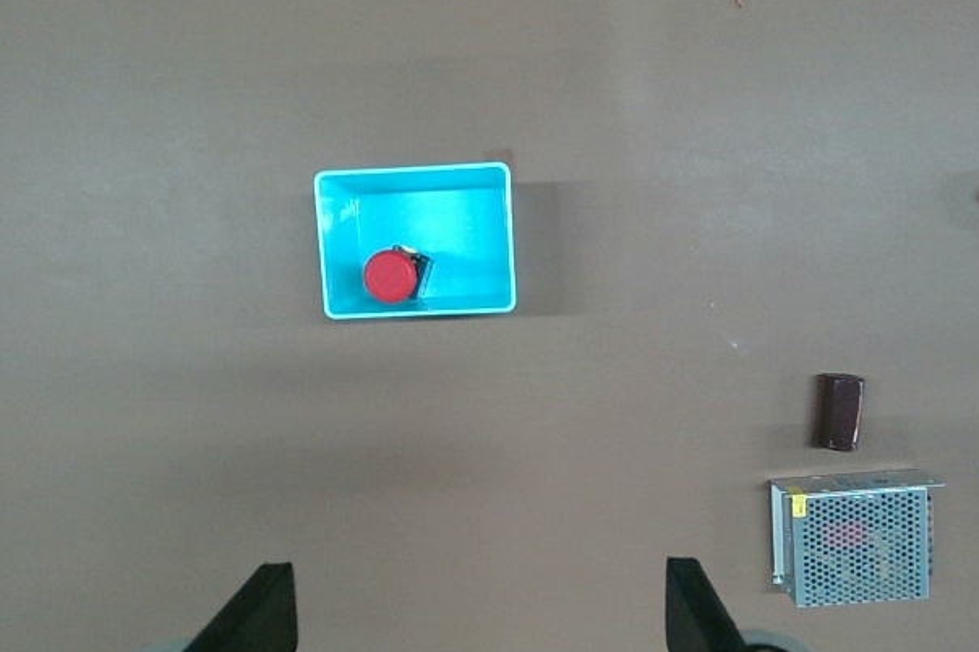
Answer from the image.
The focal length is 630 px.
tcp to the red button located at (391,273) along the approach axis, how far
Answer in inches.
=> 12.1
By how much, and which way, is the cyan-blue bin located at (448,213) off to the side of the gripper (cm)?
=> 5.4 to the left
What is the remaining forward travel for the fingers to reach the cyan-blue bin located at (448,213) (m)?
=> 0.382
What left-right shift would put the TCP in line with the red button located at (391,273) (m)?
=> 0.088 to the left
